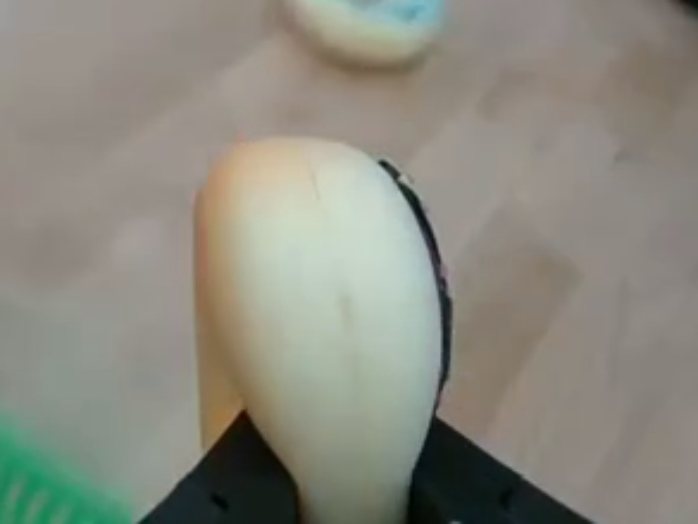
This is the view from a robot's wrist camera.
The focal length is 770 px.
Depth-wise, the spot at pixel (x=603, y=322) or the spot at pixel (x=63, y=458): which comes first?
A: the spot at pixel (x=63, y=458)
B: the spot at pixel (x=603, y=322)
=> A
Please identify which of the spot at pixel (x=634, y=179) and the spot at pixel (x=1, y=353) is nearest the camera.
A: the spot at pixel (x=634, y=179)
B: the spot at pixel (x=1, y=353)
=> B
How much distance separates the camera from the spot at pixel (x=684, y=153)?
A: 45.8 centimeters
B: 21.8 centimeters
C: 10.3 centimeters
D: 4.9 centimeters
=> A
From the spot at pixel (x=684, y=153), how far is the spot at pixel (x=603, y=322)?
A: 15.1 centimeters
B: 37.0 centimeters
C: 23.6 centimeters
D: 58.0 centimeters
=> A
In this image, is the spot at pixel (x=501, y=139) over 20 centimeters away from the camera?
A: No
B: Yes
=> B
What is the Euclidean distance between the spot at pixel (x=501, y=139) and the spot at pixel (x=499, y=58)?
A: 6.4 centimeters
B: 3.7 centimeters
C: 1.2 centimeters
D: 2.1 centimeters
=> A
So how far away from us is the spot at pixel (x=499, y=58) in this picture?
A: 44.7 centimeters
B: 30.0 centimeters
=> A
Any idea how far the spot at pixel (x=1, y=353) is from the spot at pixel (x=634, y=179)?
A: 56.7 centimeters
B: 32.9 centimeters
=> B
